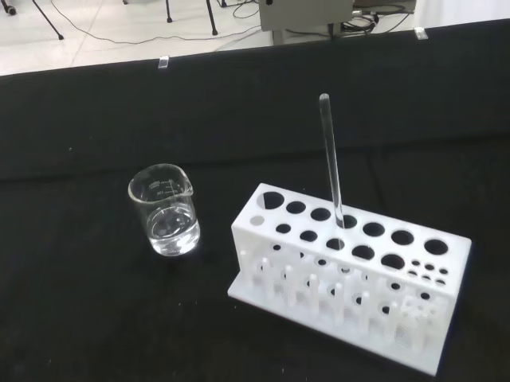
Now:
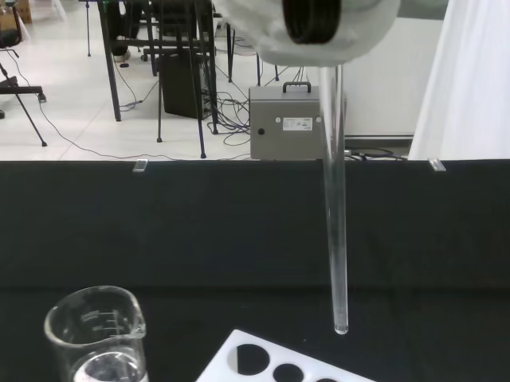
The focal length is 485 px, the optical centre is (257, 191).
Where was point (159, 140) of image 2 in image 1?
[169, 20]
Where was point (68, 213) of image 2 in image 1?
[115, 111]
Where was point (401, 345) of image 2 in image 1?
[373, 186]
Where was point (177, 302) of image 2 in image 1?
[210, 171]
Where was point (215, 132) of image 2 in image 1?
[223, 5]
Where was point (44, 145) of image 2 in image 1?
[61, 38]
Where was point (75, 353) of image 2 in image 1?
[149, 209]
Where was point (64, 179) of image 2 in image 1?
[104, 81]
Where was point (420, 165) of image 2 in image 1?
[407, 35]
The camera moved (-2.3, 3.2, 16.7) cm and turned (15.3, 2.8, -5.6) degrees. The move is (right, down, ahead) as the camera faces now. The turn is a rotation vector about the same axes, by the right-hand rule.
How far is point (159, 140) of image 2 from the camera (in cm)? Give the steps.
In image 1: (169, 20)
Lens distortion: small
Corrected for the turn = (169, 20) rotated by (-15.3, -2.8, 5.6) degrees = (160, 147)
Shift in y = 147 - 140 = 7 px, too small to triangulate
Depth ≈ 281.2 cm
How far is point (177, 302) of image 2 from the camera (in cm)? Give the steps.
In image 1: (210, 171)
Lens distortion: small
Corrected for the turn = (210, 171) rotated by (-15.3, -2.8, 5.6) degrees = (180, 297)
Shift in y = 297 - 302 = -5 px, too small to triangulate
Depth ≈ 52.7 cm
